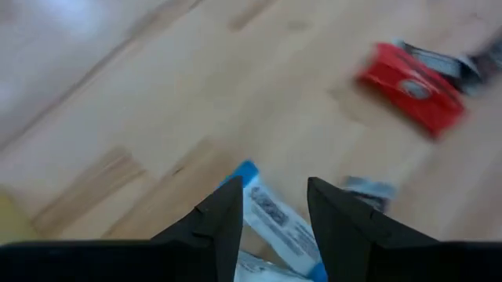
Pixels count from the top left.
Suppose a straight sweep across the picture passes the dark bar near (369, 189) and then the blue-and-white bar near (276, 223). Does it end on the left or right side? -> Left
Swiping the dark bar near (369, 189) toward the gripper: left or right, from the camera's view? -> Left
